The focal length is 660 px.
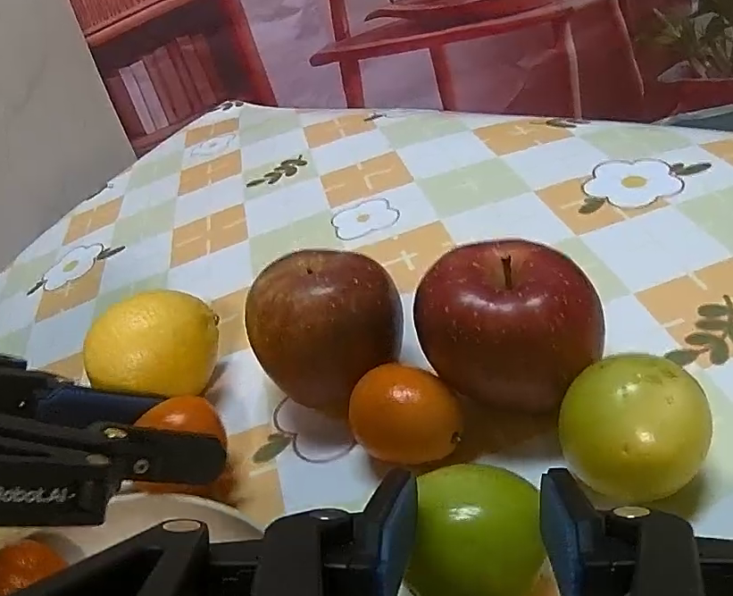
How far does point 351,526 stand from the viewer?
0.106 m

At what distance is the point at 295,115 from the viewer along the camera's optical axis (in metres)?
0.587

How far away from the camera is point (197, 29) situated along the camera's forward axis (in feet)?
2.641

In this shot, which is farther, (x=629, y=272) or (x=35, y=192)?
(x=35, y=192)

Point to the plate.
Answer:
[192,507]

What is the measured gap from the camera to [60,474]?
6.54 inches

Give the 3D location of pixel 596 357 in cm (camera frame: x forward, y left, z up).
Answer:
(21.5, -7.7, -2.0)

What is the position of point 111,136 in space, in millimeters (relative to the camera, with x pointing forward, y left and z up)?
(1153, 481, 297)

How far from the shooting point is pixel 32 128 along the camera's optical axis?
3.697ft

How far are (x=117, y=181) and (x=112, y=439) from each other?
17.60 inches

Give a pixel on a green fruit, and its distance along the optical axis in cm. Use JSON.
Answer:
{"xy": [478, 539], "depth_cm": 13.5}

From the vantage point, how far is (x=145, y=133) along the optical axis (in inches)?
34.23

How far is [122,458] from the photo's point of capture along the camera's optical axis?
0.673 ft

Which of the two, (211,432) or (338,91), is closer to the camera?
(211,432)

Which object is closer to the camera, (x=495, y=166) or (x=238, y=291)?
(x=238, y=291)

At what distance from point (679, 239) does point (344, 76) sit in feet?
2.211

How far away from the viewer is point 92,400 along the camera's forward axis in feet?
0.804

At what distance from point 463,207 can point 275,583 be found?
31.7 centimetres

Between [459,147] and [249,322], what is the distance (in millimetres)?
233
